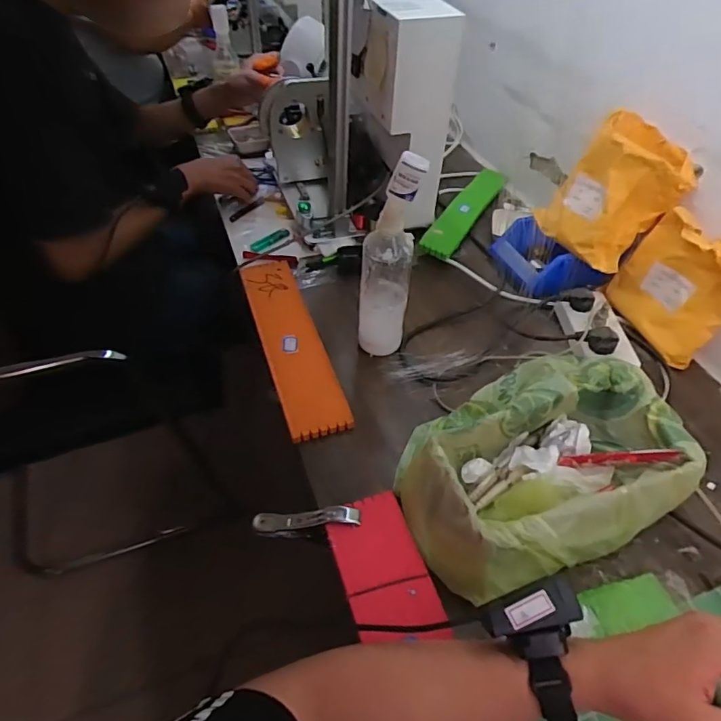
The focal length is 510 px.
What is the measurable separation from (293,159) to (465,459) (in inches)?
26.55

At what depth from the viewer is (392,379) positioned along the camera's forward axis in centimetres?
69.9

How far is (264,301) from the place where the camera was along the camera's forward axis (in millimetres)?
778

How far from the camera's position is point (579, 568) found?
527 millimetres

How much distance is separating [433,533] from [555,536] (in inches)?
4.62

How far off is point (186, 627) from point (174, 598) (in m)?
0.09

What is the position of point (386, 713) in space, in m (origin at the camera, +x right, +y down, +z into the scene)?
(0.019, 0.255, 0.368)

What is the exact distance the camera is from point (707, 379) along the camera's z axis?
28.13 inches

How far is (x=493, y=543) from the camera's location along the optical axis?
17.47 inches

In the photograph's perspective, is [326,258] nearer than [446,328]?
No

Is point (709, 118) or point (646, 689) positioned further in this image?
point (709, 118)

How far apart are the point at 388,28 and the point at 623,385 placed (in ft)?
1.83

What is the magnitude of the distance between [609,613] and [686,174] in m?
0.57

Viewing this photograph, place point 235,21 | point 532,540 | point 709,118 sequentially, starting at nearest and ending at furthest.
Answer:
1. point 532,540
2. point 709,118
3. point 235,21

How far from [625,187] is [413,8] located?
1.246ft

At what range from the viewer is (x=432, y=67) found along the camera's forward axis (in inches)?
29.11

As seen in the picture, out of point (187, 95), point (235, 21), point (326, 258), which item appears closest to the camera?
point (326, 258)

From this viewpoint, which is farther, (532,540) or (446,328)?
(446,328)

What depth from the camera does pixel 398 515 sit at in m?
0.54

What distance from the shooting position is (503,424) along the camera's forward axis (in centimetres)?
54.0

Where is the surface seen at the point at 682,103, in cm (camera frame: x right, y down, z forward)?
(43.8, -35.0, 69.2)

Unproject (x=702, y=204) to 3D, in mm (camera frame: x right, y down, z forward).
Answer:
(462, -211, 687)

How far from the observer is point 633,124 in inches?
28.39
